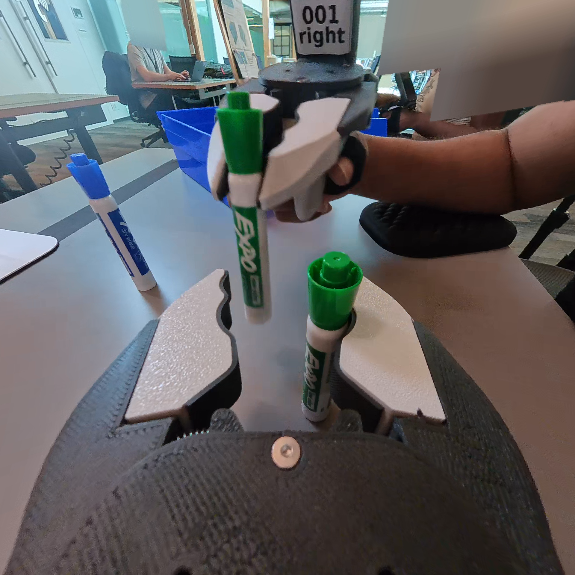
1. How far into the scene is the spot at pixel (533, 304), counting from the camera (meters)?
0.229 m, roughly.
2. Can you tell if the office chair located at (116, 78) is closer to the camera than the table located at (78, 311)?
No.
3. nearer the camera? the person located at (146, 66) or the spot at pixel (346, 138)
It's the spot at pixel (346, 138).
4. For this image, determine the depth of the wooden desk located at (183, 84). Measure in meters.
Somewhere near 2.550 m.
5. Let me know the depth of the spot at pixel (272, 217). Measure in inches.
Somewhere near 14.1 in.
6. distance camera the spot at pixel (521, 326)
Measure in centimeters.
21.0 cm.
